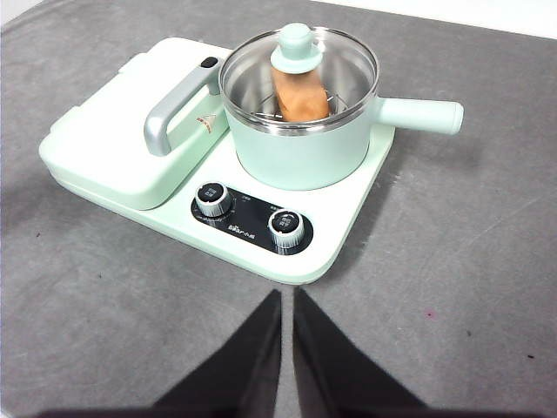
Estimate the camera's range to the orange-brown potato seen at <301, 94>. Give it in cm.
Around 38.6 cm
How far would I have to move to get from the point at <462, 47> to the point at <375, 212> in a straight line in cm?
Around 36.7 cm
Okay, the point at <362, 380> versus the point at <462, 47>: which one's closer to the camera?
The point at <362, 380>
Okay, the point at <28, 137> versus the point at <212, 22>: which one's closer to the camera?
The point at <28, 137>
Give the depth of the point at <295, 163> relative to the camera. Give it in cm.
Around 38.0 cm
